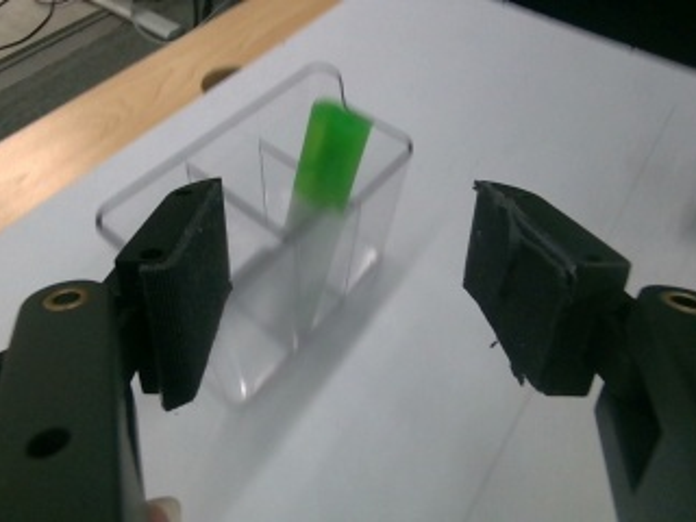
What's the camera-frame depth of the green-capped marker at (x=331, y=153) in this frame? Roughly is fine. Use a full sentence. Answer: In this image, the depth of the green-capped marker at (x=331, y=153) is roughly 20 cm.
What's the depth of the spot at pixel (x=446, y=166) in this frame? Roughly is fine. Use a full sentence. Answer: In this image, the depth of the spot at pixel (x=446, y=166) is roughly 34 cm.
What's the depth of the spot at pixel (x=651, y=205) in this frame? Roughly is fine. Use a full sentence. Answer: In this image, the depth of the spot at pixel (x=651, y=205) is roughly 33 cm.
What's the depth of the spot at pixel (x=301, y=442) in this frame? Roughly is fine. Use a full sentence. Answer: In this image, the depth of the spot at pixel (x=301, y=442) is roughly 22 cm.
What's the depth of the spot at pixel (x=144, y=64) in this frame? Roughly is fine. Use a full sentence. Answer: In this image, the depth of the spot at pixel (x=144, y=64) is roughly 41 cm.
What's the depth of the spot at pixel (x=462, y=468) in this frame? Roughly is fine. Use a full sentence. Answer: In this image, the depth of the spot at pixel (x=462, y=468) is roughly 22 cm.
